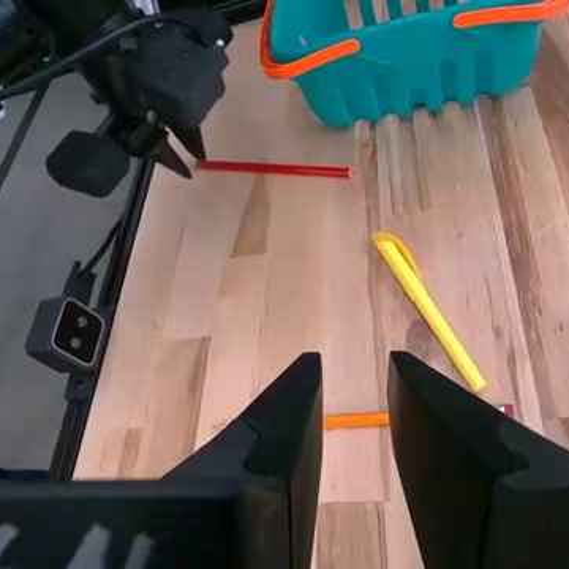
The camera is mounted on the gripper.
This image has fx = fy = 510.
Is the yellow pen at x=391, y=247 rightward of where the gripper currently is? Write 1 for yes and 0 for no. 1
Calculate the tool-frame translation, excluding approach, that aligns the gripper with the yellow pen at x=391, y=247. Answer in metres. 0.046 meters right / 0.049 meters down
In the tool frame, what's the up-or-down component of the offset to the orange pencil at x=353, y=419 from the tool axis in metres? 0.135 meters down
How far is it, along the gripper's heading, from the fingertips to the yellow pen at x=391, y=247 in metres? about 0.260 meters
